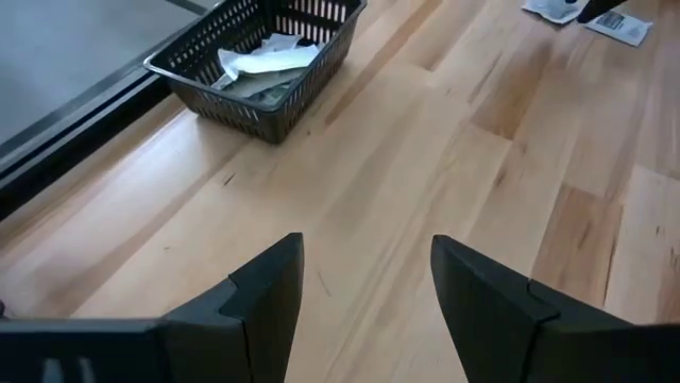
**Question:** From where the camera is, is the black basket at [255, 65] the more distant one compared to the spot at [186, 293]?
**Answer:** Yes

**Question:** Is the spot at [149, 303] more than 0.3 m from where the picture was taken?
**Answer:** No

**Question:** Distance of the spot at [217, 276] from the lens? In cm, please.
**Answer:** Roughly 22 cm from the viewpoint.

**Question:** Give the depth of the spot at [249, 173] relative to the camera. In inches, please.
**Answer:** Around 10 in.

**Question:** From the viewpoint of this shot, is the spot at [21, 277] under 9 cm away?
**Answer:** No

